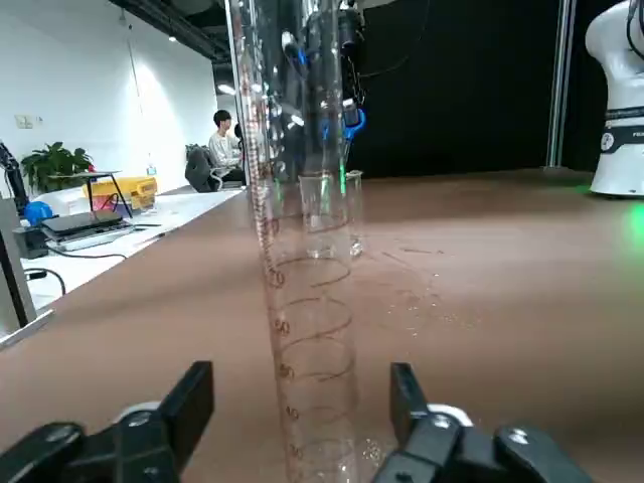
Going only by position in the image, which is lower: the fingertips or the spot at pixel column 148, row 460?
the spot at pixel column 148, row 460
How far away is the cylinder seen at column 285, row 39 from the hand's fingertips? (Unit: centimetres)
11.8 centimeters
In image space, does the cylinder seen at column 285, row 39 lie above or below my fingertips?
above
